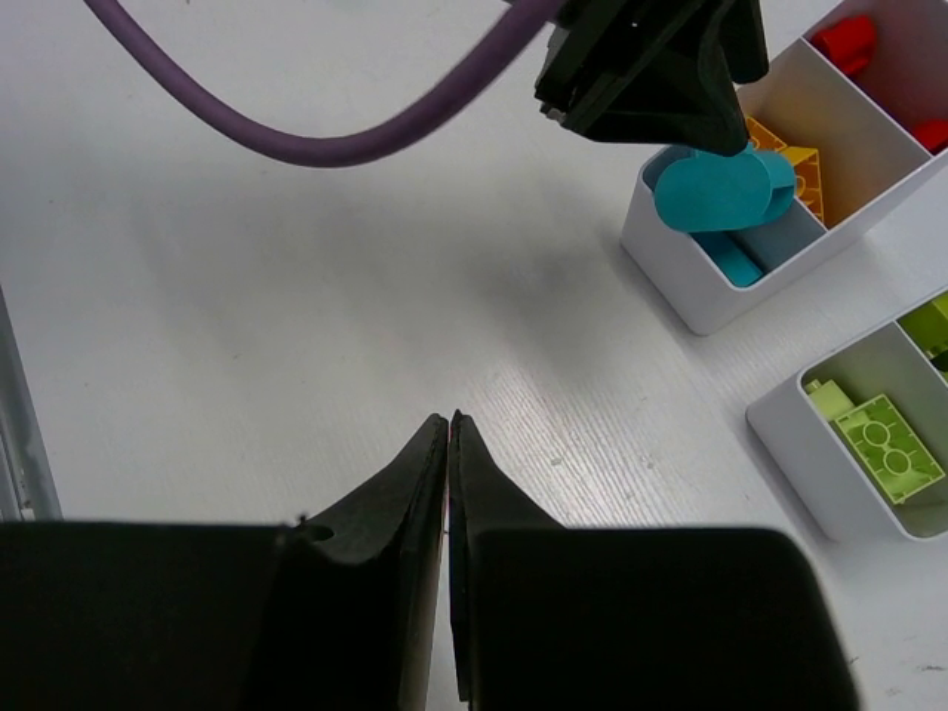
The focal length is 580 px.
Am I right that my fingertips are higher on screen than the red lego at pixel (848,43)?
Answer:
No
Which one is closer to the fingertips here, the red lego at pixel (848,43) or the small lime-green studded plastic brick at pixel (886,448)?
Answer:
The small lime-green studded plastic brick
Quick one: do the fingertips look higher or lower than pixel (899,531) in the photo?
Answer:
Higher
